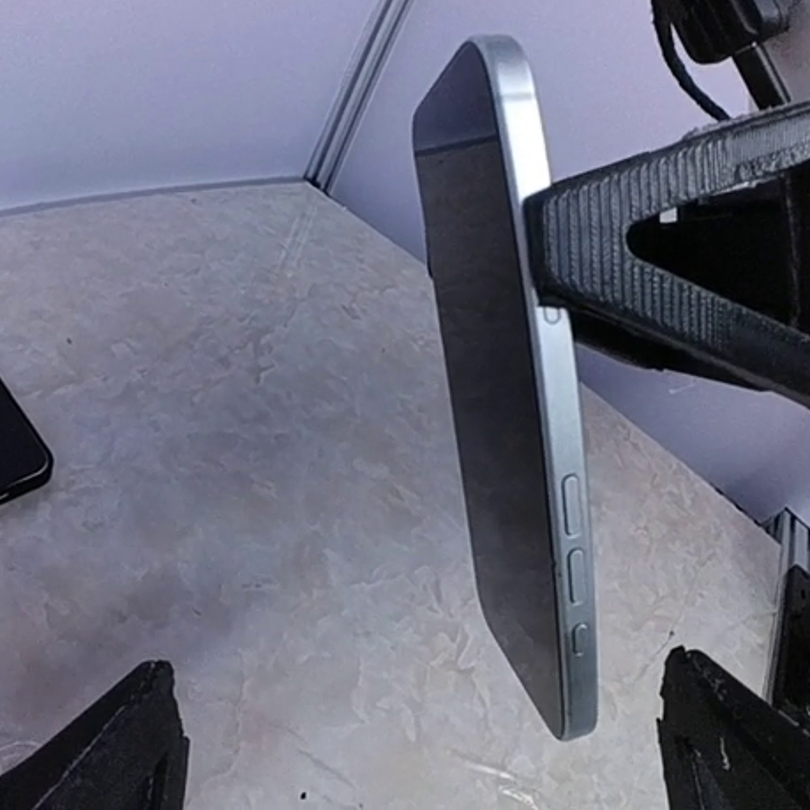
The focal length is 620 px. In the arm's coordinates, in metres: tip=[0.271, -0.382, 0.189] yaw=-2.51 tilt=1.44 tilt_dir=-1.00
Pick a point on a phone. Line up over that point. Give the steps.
Phone: at (509, 369)
Going straight down, the gripper lands: below the picture
Error right in the picture ≈ 0.002 m
Error up in the picture ≈ 0.047 m
Picture right, in the arm's axes = (cos(yaw), sin(yaw)) = (cos(-2.51), sin(-2.51)) = (-0.807, -0.590)
Picture up, in the arm's axes = (-sin(yaw), cos(yaw)) = (0.590, -0.807)
Move = error right × picture right + error up × picture up = 0.002 × (-0.807, -0.590) + 0.047 × (0.590, -0.807) = (0.026, -0.039) m
Goal = tip + move = (0.271, -0.382) + (0.026, -0.039) = (0.297, -0.421) m
Distance to move = √(0.026² + (-0.039)²) = 0.047 m
Lined up to begin with (within 0.02 m)? 0.047 ≥ 0.02, so no
